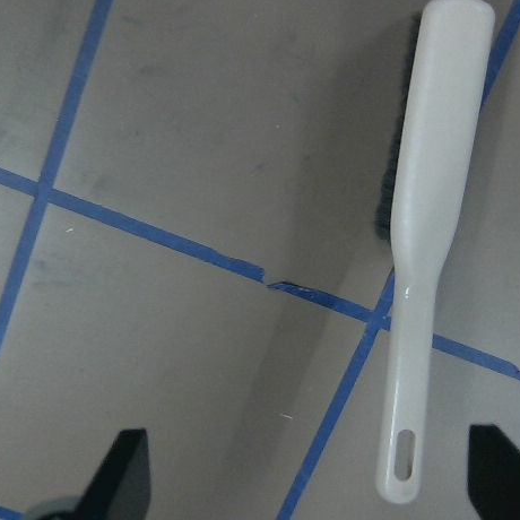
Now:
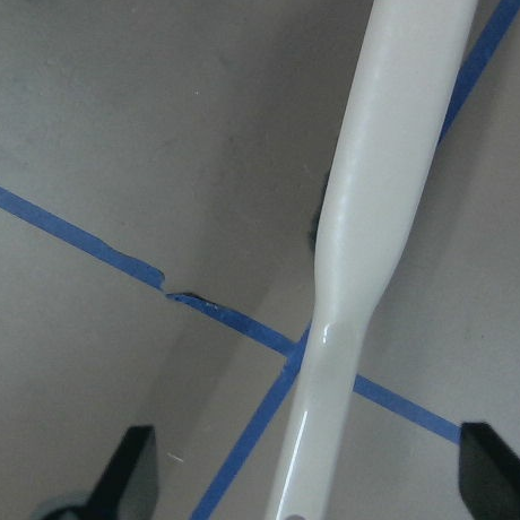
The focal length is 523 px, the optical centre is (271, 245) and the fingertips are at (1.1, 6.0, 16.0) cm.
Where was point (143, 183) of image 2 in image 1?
[241, 200]
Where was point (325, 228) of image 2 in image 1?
[396, 214]
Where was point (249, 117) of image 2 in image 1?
[319, 139]
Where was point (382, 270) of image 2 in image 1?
[443, 241]
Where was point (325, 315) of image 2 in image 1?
[405, 280]
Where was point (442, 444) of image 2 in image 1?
[495, 377]
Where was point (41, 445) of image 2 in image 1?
[178, 421]
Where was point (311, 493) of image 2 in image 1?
[414, 412]
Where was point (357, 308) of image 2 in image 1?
[429, 270]
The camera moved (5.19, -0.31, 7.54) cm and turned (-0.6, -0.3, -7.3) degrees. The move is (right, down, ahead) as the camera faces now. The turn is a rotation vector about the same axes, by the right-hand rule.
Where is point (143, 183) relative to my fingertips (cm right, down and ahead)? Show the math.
Same point in image 1: (241, 200)
Lens distortion: small
With the camera's turn undone = (241, 200) rotated by (0.6, 0.3, 7.3) degrees = (250, 191)
Parallax in x = 250 - 143 = 107 px
Pixels from centre = 250 - 271 = -21 px
Depth = (focal length × move right - pixels from centre × move ahead) / parallax = (523 × 5.19 - (-21) × 7.54) / 107 = (2714.37 - (-158.34)) / 107 = 2872.71 / 107 = 26.8 cm
Right of the camera = (x - centre x) × depth / focal length = (143 - 271) × 26.8 / 523 = -6.6 cm
Down from the camera = (y - centre y) × depth / focal length = (183 - 245) × 26.8 / 523 = -3.2 cm
From the fingertips = (right, down, depth) - fingertips = (-6.6, -3.2, 26.8) - (1.1, 6.0, 16.0) = (-7.7, -9.2, 10.8) cm
Between the fingers? no
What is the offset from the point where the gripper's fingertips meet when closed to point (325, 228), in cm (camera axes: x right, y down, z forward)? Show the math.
Same point in image 1: (396, 214)
Lens distortion: small
With the camera's turn undone = (396, 214) rotated by (0.6, 0.3, 7.3) degrees = (402, 225)
Parallax in x = 402 - 325 = 77 px
Pixels from centre = 402 - 271 = 131 px
Depth = (focal length × move right - pixels from centre × move ahead) / parallax = (523 × 5.19 - 131 × 7.54) / 77 = (2714.37 - 987.74) / 77 = 1726.63 / 77 = 22.4 cm
Right of the camera = (x - centre x) × depth / focal length = (325 - 271) × 22.4 / 523 = 2.3 cm
Down from the camera = (y - centre y) × depth / focal length = (228 - 245) × 22.4 / 523 = -0.7 cm
From the fingertips = (right, down, depth) - fingertips = (2.3, -0.7, 22.4) - (1.1, 6.0, 16.0) = (1.2, -6.7, 6.4) cm
Between the fingers? no
